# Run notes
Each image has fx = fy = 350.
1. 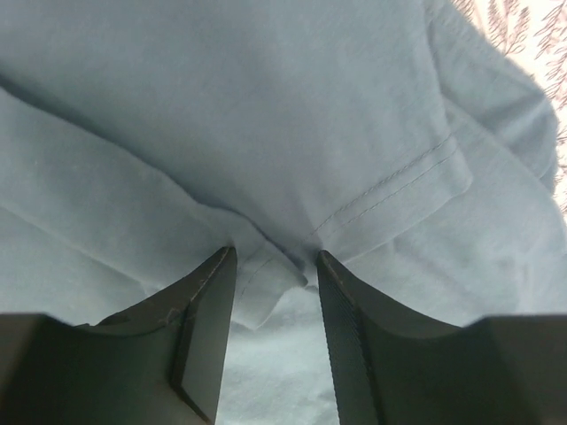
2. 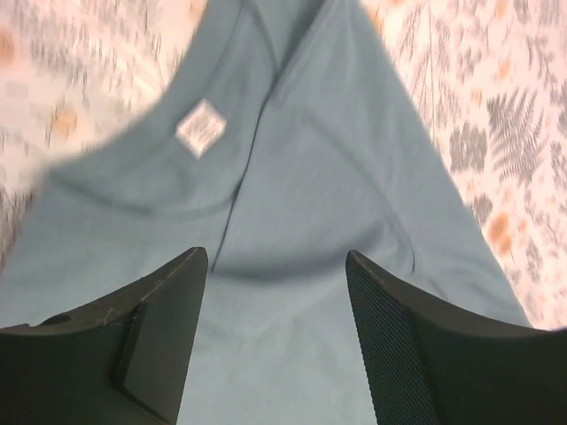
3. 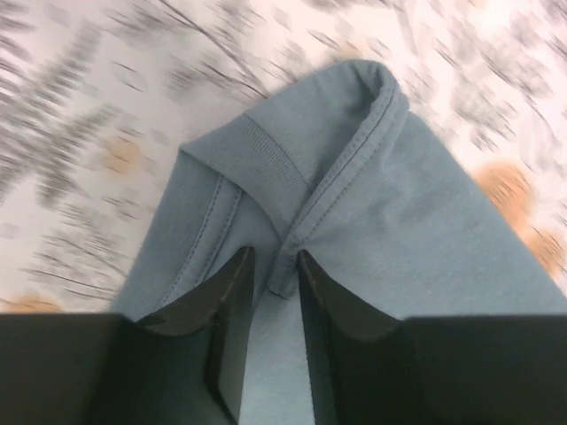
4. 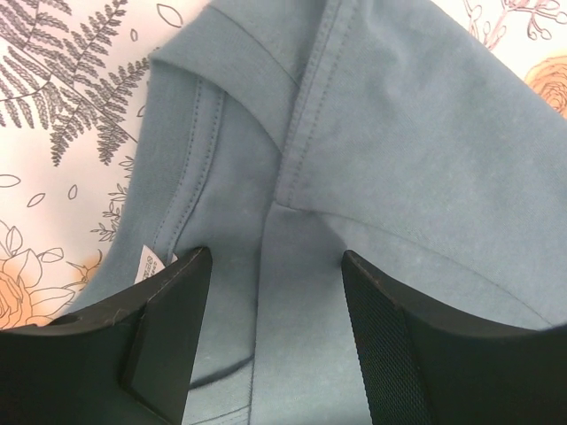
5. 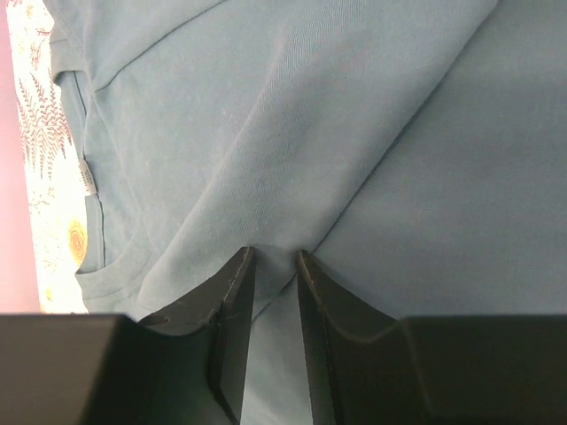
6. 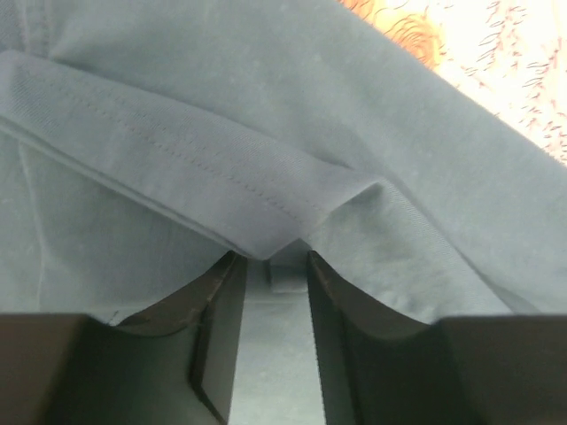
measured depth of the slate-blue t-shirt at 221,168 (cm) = 13
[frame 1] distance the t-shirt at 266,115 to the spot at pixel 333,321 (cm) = 7
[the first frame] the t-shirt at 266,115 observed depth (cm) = 13
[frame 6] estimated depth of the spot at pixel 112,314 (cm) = 15
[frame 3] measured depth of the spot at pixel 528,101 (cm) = 15
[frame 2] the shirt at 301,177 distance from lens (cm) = 27
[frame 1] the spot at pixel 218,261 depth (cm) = 12
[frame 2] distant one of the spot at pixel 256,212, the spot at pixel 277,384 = spot at pixel 277,384
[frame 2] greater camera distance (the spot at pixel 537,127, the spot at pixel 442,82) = spot at pixel 537,127
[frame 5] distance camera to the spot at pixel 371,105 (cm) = 12
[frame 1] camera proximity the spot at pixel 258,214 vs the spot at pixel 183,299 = spot at pixel 183,299
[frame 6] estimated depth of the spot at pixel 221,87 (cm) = 14
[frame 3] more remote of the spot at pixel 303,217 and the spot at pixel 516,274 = spot at pixel 516,274
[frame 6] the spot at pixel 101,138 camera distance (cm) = 13
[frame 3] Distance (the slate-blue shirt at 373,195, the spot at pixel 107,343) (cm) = 13
